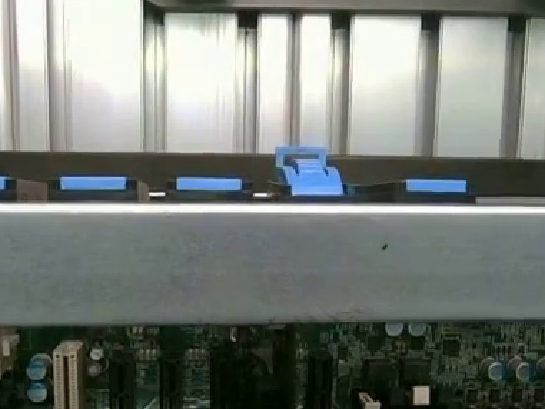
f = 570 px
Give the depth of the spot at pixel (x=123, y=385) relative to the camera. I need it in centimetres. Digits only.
22.2
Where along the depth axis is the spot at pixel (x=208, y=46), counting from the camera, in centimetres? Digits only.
24.7
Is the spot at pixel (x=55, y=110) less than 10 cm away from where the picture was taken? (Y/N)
N
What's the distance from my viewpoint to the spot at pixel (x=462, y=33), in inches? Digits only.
10.2
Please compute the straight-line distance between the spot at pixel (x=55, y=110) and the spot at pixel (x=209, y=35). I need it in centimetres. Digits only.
7.3
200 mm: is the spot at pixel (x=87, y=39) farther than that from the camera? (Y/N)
Y
